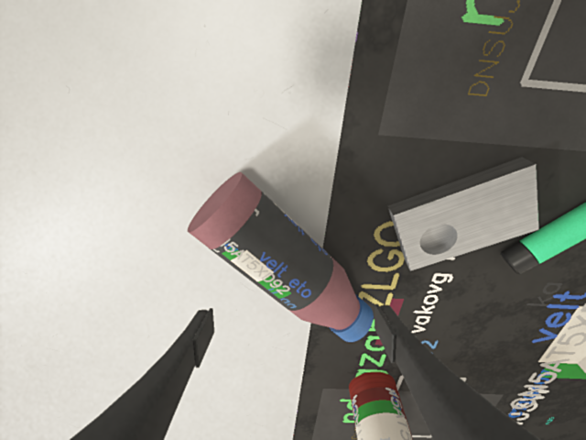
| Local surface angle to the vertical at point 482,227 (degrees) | 90° |
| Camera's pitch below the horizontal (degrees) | 60° |
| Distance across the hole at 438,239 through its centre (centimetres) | 2.4 cm |
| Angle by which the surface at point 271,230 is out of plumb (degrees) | 41° |
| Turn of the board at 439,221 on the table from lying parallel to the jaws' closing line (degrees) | 22° |
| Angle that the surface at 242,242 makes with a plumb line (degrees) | 80° |
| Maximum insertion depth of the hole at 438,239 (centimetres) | 0.7 cm |
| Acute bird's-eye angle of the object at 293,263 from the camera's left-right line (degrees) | 48° |
